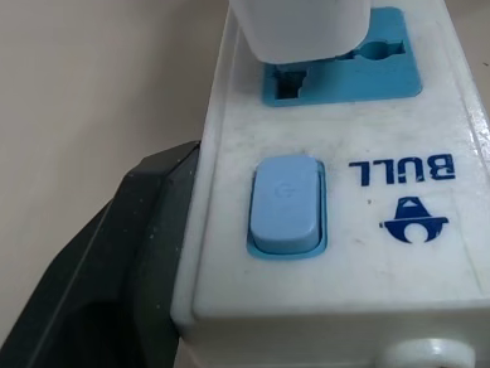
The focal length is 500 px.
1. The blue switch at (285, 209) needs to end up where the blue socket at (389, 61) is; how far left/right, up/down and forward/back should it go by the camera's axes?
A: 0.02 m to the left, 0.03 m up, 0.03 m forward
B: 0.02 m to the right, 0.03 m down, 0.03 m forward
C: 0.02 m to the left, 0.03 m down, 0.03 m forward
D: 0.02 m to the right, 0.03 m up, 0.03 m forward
D: 0.02 m to the right, 0.03 m up, 0.03 m forward
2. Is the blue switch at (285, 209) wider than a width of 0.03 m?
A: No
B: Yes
A: No
